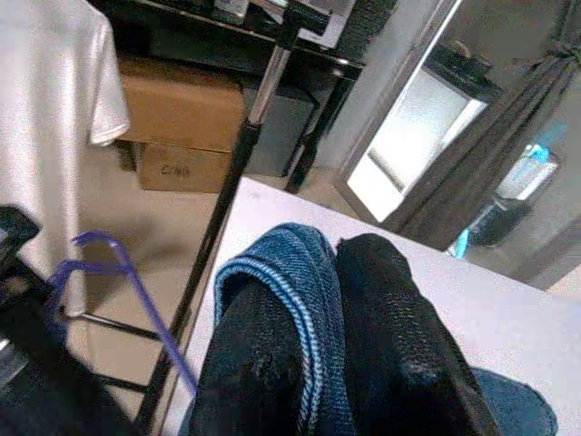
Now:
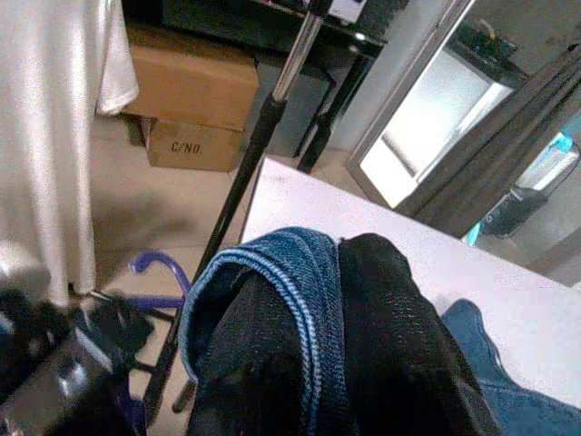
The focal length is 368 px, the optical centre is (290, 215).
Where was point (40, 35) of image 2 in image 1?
[31, 71]
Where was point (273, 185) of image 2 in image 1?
[250, 203]
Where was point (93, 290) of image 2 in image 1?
[84, 312]
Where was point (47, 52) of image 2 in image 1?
[38, 86]
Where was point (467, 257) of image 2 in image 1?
[437, 264]
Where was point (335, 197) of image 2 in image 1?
[309, 211]
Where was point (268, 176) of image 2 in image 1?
[244, 194]
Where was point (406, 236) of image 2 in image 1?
hidden
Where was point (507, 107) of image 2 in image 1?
[483, 122]
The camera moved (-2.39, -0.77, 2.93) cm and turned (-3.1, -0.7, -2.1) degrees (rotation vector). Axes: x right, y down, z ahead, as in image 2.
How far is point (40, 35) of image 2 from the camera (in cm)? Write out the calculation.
Same point in image 1: (31, 71)
Lens distortion: small
Corrected for the turn = (31, 71) rotated by (3.1, 0.7, 2.1) degrees = (38, 39)
Shift in y = 39 - 35 = 4 px, too small to triangulate
Estimated depth: about 54.8 cm
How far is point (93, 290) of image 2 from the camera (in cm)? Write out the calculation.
Same point in image 1: (84, 312)
Lens distortion: small
Corrected for the turn = (84, 312) rotated by (3.1, 0.7, 2.1) degrees = (89, 283)
Shift in y = 283 - 290 = -7 px, too small to triangulate
Estimated depth: about 100.0 cm
